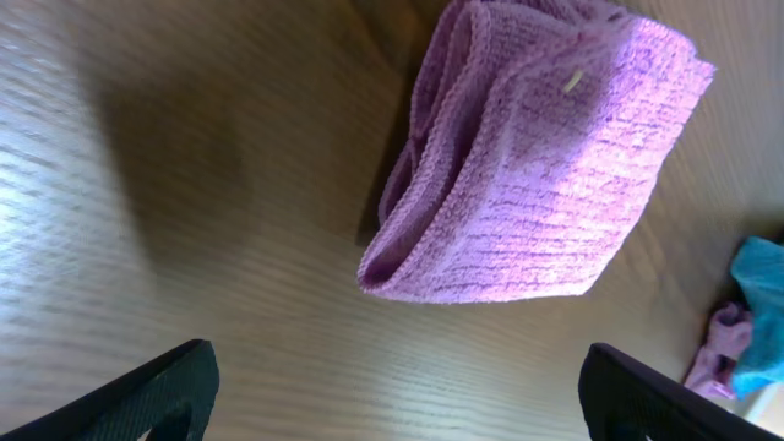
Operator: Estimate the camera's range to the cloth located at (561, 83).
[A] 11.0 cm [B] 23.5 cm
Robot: A
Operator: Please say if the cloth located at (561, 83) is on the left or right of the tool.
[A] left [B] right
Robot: B
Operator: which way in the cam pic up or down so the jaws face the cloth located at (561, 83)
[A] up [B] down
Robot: A
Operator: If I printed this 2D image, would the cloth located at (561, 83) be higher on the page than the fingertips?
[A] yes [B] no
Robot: A
